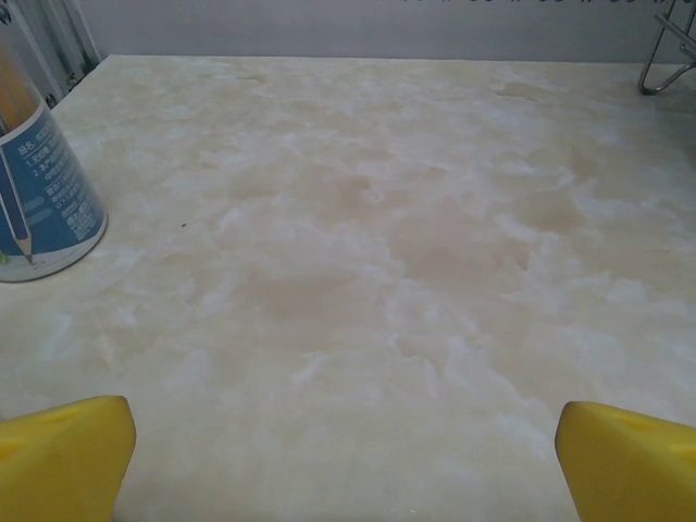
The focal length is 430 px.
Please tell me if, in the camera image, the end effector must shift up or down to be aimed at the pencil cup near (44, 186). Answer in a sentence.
Shift up, then it points at the pencil cup near (44, 186).
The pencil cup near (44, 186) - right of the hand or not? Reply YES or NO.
NO
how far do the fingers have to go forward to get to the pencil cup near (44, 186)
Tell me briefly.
118 mm or so.
